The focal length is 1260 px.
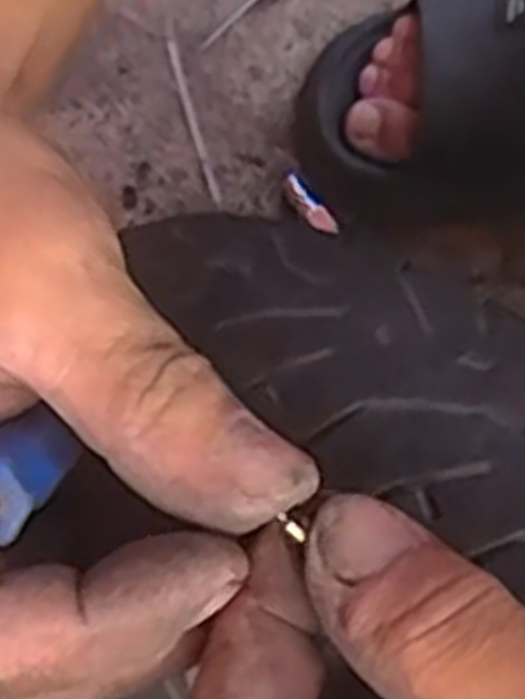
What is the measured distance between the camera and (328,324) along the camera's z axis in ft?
0.834

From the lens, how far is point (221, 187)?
2.044ft

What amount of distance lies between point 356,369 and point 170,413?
0.062m

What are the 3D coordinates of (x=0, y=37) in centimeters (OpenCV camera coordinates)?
(-5.3, -6.3, 25.2)

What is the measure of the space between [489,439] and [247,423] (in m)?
0.056

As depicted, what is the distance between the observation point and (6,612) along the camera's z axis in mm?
177

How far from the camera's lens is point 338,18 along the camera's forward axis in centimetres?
65.9

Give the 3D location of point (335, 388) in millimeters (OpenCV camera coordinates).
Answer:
(14, 8, 244)

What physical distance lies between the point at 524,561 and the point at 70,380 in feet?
0.281

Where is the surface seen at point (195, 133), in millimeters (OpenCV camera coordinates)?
(-34, -108, 627)

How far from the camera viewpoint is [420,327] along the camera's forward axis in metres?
0.251

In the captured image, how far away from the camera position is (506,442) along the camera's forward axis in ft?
0.756

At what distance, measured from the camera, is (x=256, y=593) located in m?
0.188

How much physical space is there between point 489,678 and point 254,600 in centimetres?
3.8

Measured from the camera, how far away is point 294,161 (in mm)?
620

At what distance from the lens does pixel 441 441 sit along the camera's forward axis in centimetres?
23.3
